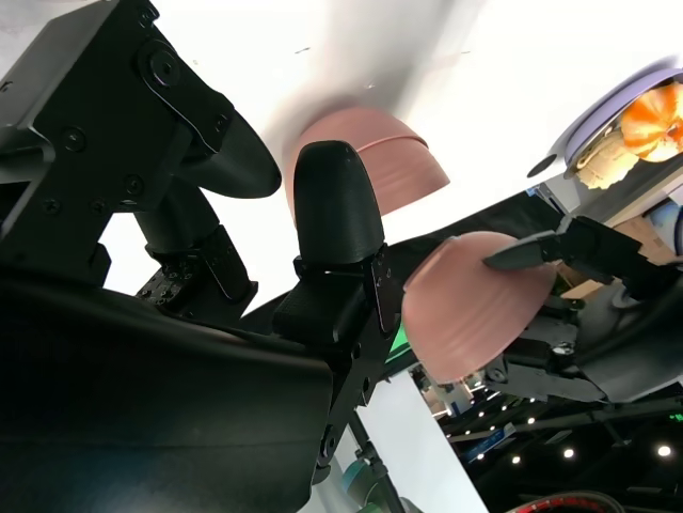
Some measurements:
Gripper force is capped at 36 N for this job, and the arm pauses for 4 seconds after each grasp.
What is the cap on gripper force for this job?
The gripper force is capped at 36 N.
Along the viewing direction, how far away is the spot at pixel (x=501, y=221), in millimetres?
About 1002 millimeters
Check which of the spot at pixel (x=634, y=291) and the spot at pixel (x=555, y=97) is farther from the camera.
The spot at pixel (x=555, y=97)
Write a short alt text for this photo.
A wrist-camera view of black robot grippers working with pink bowls at a white table.
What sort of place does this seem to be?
It looks like a large indoor hall with a dark ceiling and bright lights.
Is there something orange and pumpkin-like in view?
Yes, there is.
